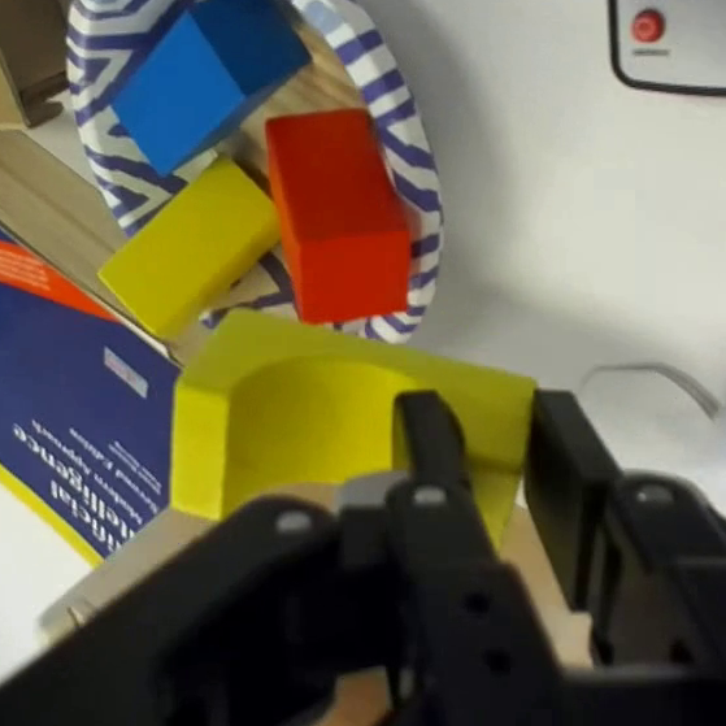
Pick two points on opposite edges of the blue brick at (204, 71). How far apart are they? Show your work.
Physical size ≈ 3.3 cm
Opposite edges: (172, 28), (242, 121)
Size in the image = √((242 - 172)² + (121 - 28)²) = 116 px
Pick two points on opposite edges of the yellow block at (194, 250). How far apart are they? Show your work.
Physical size ≈ 3.4 cm
Opposite edges: (160, 213), (229, 288)
Size in the image = √((229 - 160)² + (288 - 213)²) = 102 px
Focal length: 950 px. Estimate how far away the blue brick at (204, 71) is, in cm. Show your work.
Distance from the camera = focal length × physical size / size in the image = 950 × 3.3 / 116 = 27.0 cm
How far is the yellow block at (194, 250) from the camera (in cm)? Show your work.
Distance from the camera = focal length × physical size / size in the image = 950 × 3.4 / 102 = 31.7 cm
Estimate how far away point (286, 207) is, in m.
0.26
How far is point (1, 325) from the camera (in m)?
0.46
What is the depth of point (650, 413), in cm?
27.6
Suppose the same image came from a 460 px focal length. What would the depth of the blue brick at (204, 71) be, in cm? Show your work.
Distance from the camera = focal length × physical size / size in the image = 460 × 3.3 / 116 = 13.1 cm
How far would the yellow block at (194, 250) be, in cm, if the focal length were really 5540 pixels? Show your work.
Distance from the camera = focal length × physical size / size in the image = 5540 × 3.4 / 102 = 184.7 cm
